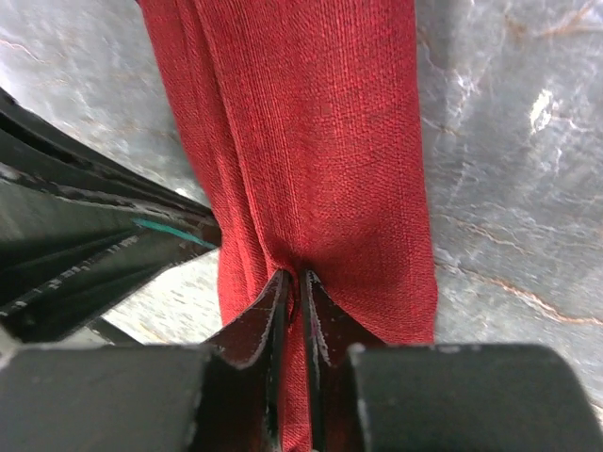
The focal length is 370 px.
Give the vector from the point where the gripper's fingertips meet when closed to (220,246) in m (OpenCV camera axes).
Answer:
(-0.032, -0.013, 0.007)

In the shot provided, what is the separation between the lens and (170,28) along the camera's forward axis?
0.129 m

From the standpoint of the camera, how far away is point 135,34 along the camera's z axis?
13.9cm

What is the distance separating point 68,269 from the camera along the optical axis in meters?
0.115

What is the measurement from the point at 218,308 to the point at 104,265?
79mm

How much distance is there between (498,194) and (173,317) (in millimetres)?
181

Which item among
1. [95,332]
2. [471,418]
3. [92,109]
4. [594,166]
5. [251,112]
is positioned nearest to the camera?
[471,418]

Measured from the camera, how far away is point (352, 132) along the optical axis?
111 millimetres

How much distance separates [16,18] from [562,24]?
0.205 m

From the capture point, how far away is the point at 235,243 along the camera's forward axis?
15.4 centimetres

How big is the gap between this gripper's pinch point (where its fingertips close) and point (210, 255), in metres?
0.051

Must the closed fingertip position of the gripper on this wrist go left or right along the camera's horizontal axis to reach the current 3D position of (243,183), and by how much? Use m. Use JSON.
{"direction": "left", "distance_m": 0.020}

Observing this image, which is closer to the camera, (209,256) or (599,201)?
(599,201)

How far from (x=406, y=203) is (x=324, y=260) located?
0.037 m

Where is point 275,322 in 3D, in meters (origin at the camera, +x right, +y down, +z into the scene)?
(-0.007, 0.026, 0.100)

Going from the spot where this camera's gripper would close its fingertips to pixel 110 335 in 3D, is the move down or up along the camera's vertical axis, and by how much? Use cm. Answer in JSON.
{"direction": "down", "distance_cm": 5.7}

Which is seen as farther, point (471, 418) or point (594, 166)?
point (594, 166)

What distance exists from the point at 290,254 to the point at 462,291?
2.53 inches

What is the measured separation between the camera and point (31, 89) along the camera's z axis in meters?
0.177

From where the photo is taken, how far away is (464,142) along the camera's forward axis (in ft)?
0.360

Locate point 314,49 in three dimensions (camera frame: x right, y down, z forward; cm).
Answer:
(0.4, -5.2, 10.8)

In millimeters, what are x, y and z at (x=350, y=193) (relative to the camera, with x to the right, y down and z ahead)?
(16, -11, 118)

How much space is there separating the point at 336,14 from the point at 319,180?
1.91 inches

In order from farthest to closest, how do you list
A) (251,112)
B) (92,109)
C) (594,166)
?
1. (92,109)
2. (251,112)
3. (594,166)

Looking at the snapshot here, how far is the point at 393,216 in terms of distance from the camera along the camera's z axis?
11.6 cm

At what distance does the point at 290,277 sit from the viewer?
146mm

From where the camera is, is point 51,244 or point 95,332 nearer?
point 51,244
